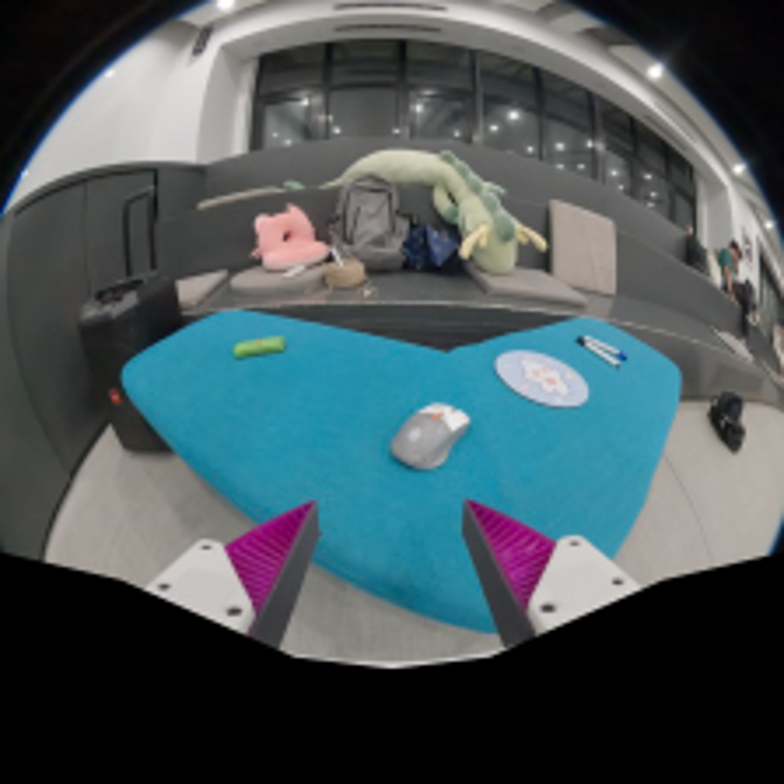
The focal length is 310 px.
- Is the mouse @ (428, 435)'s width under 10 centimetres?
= yes
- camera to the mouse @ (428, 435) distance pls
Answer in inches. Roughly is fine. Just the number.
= 15
